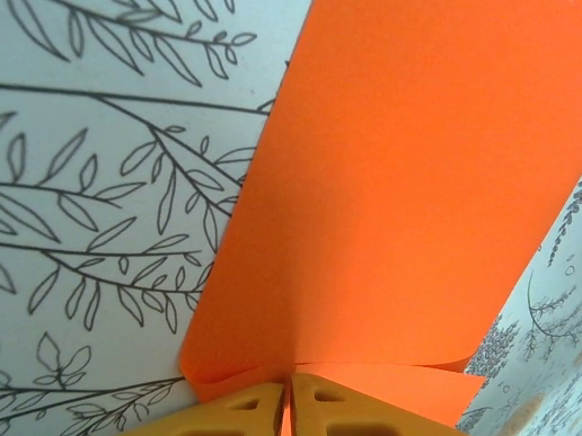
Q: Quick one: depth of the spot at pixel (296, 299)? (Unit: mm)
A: Roughly 81 mm.
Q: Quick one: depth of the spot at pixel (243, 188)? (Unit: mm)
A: Roughly 64 mm.
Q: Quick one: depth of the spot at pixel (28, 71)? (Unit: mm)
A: Roughly 43 mm.
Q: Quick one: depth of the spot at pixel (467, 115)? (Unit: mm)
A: Roughly 85 mm.
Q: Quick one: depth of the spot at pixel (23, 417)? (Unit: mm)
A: Roughly 59 mm.
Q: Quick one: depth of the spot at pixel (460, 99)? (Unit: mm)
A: Roughly 82 mm.
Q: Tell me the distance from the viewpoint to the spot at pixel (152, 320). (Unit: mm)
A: I'd estimate 65 mm.
